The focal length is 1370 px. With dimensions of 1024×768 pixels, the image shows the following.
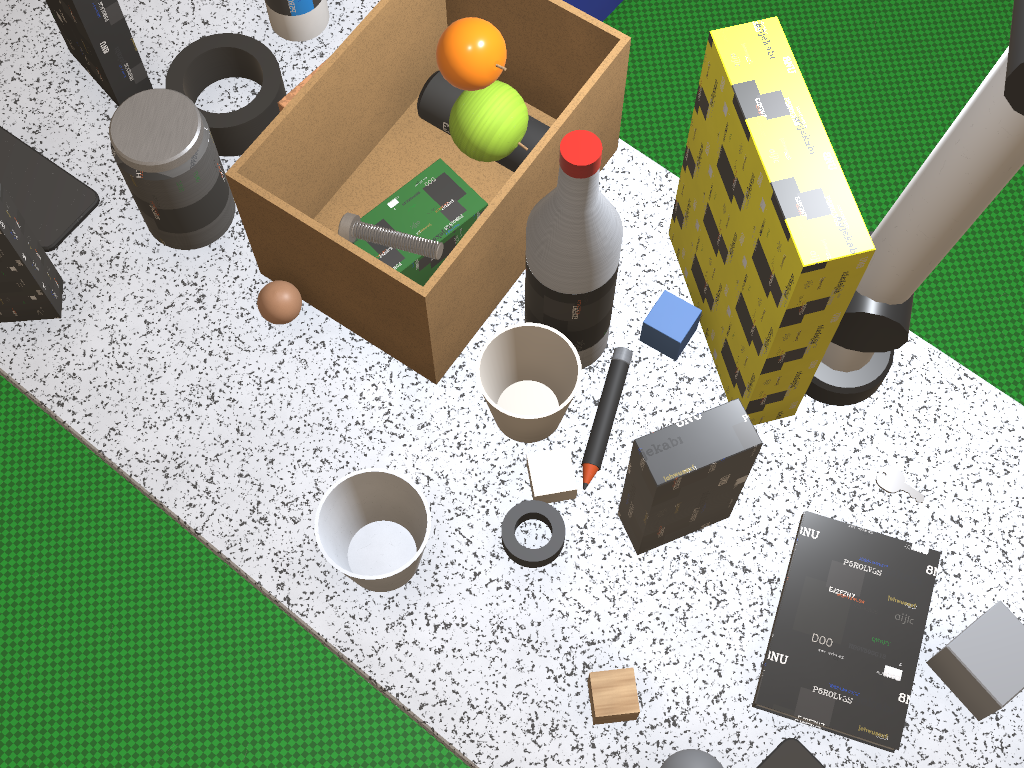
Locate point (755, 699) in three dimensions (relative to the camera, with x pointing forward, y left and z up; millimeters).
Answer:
(1097, -195, -252)

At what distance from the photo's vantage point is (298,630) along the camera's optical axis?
6.809ft

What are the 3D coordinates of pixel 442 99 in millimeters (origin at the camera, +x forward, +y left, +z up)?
(1282, 65, 266)

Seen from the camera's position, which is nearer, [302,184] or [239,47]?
[302,184]

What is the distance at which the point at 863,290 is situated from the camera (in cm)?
106.6

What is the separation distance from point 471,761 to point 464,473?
0.799ft

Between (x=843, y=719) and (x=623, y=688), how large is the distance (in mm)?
178

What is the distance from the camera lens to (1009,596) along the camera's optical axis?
1144 millimetres

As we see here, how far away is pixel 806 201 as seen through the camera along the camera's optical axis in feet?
3.121

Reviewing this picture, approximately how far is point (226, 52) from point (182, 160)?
0.689 feet

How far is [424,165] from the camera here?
1311 mm

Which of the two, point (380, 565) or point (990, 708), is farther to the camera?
point (380, 565)

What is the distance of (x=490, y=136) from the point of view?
47.30 inches

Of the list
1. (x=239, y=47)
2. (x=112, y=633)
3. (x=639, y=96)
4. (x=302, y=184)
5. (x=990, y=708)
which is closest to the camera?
(x=990, y=708)

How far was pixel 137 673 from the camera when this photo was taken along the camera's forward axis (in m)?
2.050

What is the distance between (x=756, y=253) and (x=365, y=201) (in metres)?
0.425

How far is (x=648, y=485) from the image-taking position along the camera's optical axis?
102.3 centimetres
